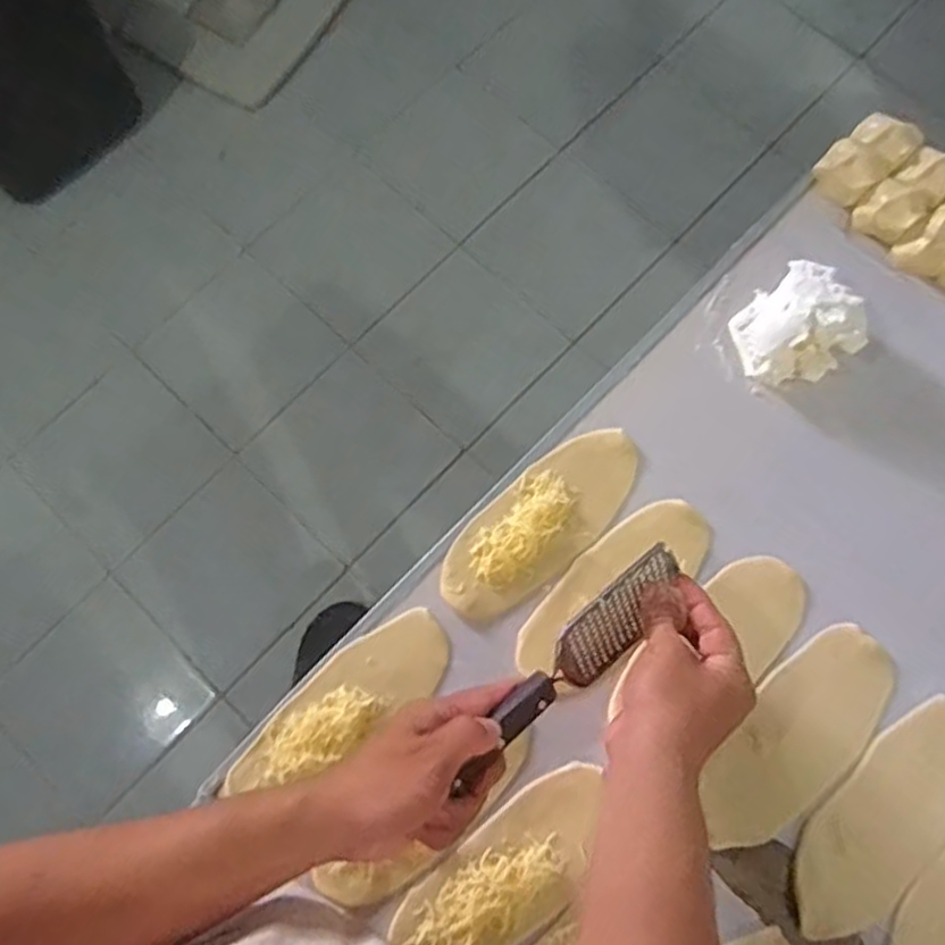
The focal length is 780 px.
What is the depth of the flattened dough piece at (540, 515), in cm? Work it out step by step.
Edge pixels: (448, 605), (631, 439)
True span ≈ 18.9 cm
Span in pixels = √((631 - 448)² + (605 - 439)²) = 247 px
Depth = focal length · true span / span in pixels = 780 · 18.9 / 247 = 59.7 cm
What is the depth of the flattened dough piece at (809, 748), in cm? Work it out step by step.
Edge pixels: (889, 653), (710, 846)
True span ≈ 18.6 cm
Span in pixels = √((889 - 710)² + (846 - 653)²) = 263 px
Depth = focal length · true span / span in pixels = 780 · 18.6 / 263 = 55.2 cm
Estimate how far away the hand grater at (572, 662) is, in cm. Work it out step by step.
Edge pixels: (451, 788), (679, 570)
True span ≈ 20.5 cm
Span in pixels = √((679 - 451)² + (788 - 570)²) = 315 px
Depth = focal length · true span / span in pixels = 780 · 20.5 / 315 = 50.8 cm
